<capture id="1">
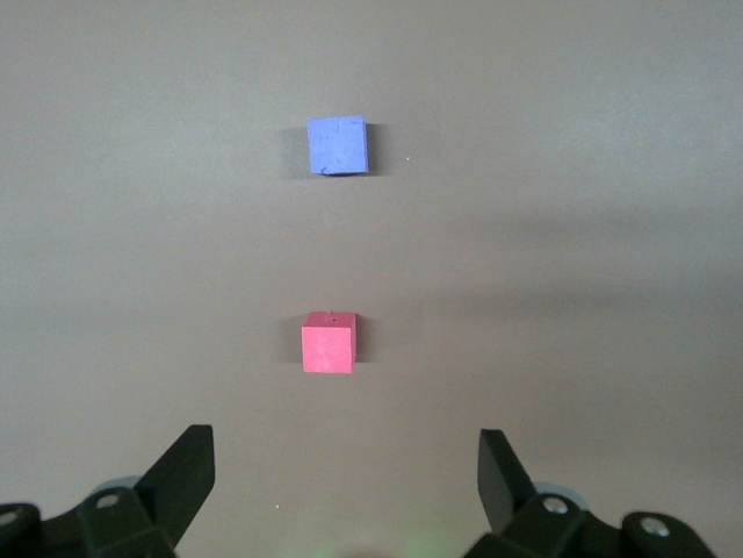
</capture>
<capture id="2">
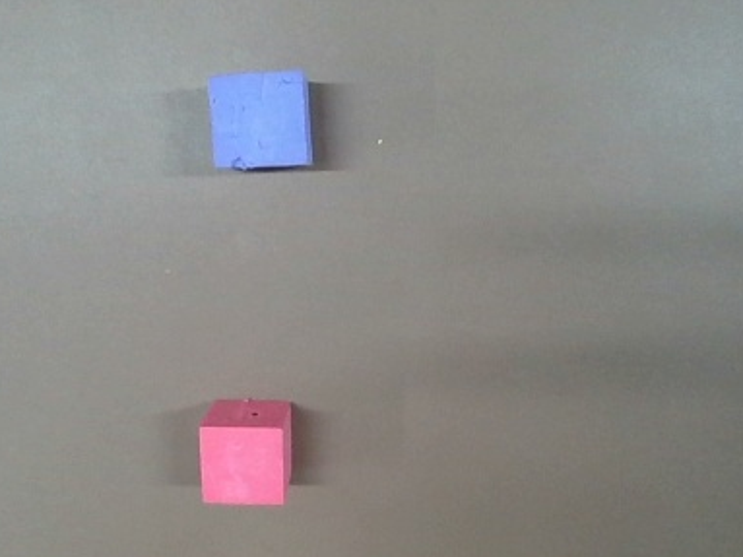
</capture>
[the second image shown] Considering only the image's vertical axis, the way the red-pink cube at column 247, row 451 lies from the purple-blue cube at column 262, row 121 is down.
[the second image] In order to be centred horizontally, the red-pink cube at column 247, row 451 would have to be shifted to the right.
